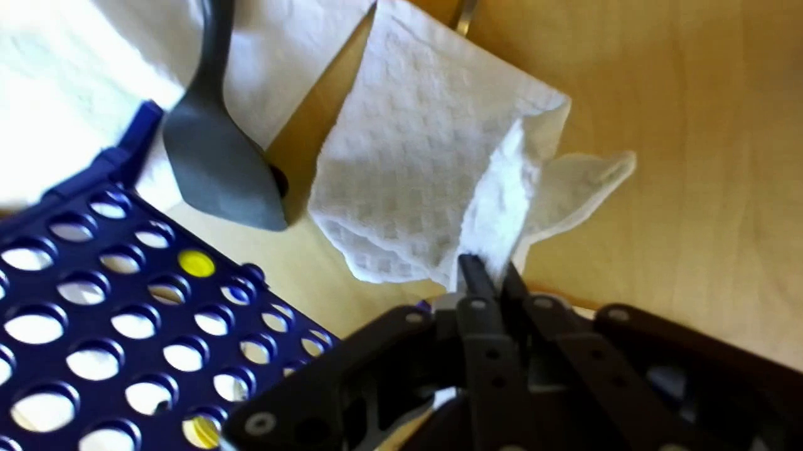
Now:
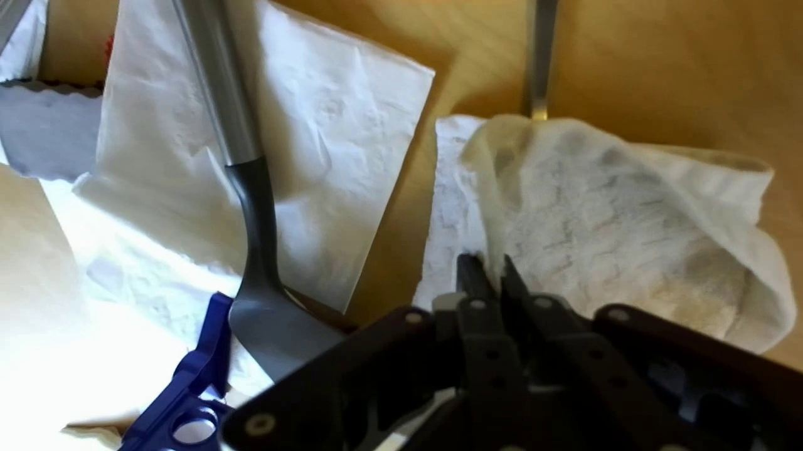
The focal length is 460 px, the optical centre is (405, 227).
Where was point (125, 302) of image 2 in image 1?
[47, 83]
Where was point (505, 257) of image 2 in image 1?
moved
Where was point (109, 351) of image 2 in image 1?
[10, 130]
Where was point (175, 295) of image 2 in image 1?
[103, 91]
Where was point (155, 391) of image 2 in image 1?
[52, 183]
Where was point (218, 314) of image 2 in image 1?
[147, 121]
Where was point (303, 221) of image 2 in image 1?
[253, 56]
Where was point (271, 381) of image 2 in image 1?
[180, 194]
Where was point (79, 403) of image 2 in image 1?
out of view
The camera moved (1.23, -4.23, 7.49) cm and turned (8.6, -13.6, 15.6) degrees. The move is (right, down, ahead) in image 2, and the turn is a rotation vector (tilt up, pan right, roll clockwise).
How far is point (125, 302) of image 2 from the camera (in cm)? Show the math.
In image 1: (47, 83)
Lens distortion: small
With the camera's turn undone = (47, 83) rotated by (-8.6, 13.6, -15.6) degrees = (189, 241)
Disparity in x = 189 - 125 = 64 px
Pixels from centre = 189 - 405 = -216 px
Depth = (focal length * move right - pixels from centre * move ahead) / disparity = (460 * 1.23 - (-216) * 7.49) / 64 = (565.8 - (-1617.84)) / 64 = 2183.64 / 64 = 34.1 cm
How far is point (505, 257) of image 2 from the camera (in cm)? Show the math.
In image 1: it moved, so can't triangulate
Estimated depth ≈ 16.0 cm
